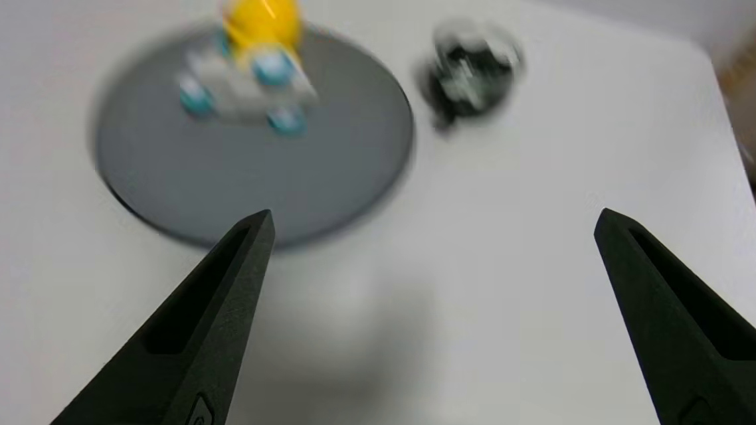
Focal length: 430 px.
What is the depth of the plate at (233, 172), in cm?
28.9
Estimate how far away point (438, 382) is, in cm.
25.2
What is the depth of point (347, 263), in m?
0.282
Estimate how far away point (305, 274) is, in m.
0.273
